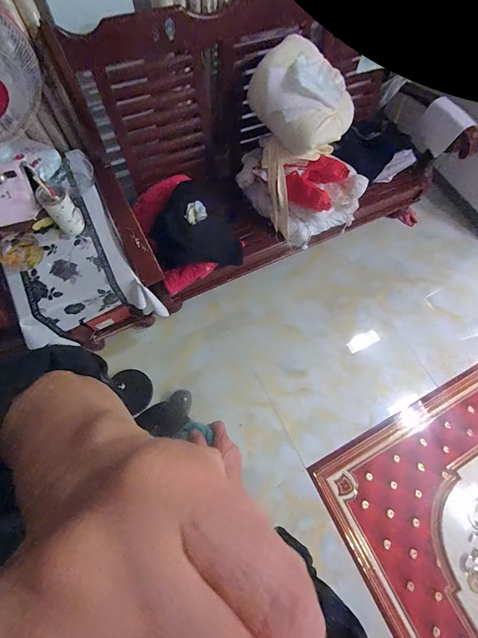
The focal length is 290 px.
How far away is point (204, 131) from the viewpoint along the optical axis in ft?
4.20

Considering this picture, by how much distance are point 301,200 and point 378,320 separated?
71.6 cm

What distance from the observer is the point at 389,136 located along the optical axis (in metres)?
1.48

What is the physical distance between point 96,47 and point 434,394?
6.227ft

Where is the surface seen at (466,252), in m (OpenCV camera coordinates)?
(1.280, -0.372, 1.638)

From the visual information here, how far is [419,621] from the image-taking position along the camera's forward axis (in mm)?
1072

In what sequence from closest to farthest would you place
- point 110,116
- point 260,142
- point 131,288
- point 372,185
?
1. point 131,288
2. point 110,116
3. point 260,142
4. point 372,185

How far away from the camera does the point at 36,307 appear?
918 millimetres

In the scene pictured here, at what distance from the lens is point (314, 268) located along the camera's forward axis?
1.51 m

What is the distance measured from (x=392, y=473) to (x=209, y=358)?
37.18 inches

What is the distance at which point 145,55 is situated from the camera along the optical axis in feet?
3.29

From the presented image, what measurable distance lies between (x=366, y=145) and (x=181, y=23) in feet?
3.45

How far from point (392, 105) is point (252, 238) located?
978 mm

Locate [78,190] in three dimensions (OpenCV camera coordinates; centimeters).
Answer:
(-57.4, -46.0, 104.3)

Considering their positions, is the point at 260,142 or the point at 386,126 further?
the point at 386,126

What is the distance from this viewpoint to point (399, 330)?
145.9 centimetres

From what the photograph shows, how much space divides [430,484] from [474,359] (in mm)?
621

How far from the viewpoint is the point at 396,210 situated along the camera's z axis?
1548 millimetres

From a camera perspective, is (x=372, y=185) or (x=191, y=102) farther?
(x=372, y=185)

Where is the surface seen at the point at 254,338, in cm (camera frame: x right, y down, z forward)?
(7.6, 9.6, 144.3)

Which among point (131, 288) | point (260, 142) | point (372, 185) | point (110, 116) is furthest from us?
point (372, 185)

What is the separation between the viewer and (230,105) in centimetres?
123.4
